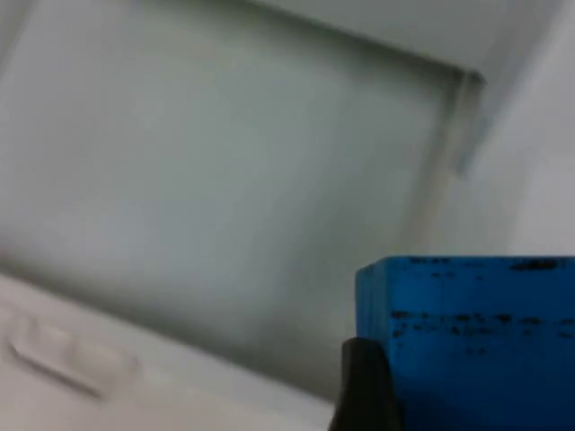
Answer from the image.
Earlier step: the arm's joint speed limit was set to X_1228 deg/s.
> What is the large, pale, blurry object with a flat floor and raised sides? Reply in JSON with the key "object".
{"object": "drawer"}
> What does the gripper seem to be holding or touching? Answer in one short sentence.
It seems to be touching or holding a blue block-shaped object.
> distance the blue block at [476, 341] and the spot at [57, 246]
Around 27.9cm.
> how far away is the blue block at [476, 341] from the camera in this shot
It's 10.0cm away.
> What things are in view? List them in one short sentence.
An open white drawer with a handle, a blue block-like object with dark marks, and a black part that looks like a gripper finger are in view.
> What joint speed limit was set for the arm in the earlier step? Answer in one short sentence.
The joint speed limit was set to X_1228 deg/s.
